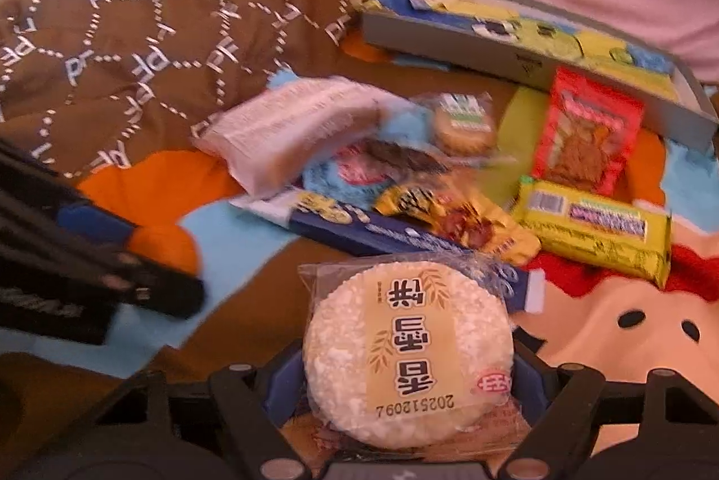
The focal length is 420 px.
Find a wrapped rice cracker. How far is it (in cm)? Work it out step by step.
Pixel: (408, 358)
Edge pixels: (303, 360), (513, 346)
Apparent span = √((513 − 303)² + (360 − 346)²) = 210 px
Actual span ≈ 6.2 cm
Distance = focal length × actual span / apparent span = 420 × 6.2 / 210 = 12.4 cm
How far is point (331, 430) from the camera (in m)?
0.108
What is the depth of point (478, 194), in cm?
26.3
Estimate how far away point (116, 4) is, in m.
0.300
